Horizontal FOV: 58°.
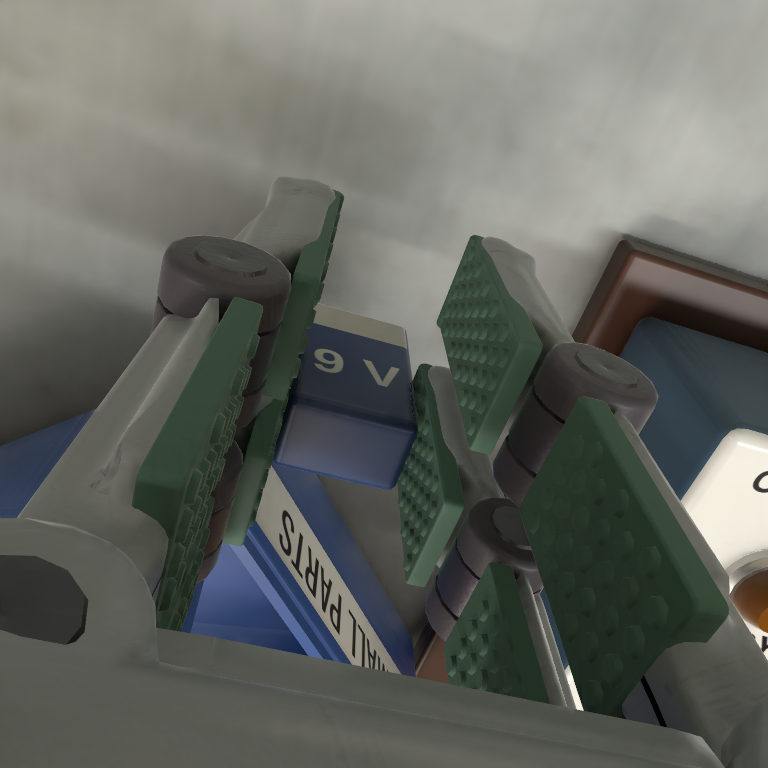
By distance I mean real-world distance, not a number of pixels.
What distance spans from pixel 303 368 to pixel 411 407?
0.023 meters

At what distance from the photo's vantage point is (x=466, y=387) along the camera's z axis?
0.114 metres

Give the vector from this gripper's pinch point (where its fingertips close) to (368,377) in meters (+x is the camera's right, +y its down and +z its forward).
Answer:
(-0.001, 0.002, 0.015)

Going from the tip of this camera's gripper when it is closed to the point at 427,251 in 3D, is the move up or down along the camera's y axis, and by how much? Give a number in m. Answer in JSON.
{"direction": "up", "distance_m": 0.035}

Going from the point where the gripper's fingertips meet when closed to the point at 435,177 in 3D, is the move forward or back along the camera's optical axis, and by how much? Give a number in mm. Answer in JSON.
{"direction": "forward", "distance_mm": 57}

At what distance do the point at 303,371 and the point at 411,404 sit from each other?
0.023 meters

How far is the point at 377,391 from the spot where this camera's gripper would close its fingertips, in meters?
0.012

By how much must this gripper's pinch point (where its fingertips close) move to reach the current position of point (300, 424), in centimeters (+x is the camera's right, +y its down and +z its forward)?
(-1.3, 1.1, 0.3)

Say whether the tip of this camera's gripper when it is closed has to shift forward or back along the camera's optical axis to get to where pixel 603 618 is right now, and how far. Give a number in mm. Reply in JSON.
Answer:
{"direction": "back", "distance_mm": 60}

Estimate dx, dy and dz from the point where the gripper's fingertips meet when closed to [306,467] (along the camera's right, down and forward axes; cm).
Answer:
(-1.3, 2.0, 0.9)

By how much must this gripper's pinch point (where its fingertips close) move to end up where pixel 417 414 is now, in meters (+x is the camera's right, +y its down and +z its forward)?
(0.010, 0.010, 0.011)

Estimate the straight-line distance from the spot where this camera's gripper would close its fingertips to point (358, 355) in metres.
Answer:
0.022

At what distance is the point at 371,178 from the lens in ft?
0.612

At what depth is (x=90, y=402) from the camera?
22.1 centimetres

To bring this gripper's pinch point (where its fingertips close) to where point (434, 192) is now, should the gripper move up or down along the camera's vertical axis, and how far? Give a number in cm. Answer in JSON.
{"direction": "up", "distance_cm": 4.9}

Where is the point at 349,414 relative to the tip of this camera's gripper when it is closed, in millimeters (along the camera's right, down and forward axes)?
(-4, 9, 3)

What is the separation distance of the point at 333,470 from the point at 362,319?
0.145 ft

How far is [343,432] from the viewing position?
13.4 centimetres

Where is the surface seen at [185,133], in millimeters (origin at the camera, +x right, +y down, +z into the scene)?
(-52, -66, 180)

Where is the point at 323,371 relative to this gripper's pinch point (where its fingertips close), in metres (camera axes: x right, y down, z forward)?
(-0.010, 0.001, 0.011)
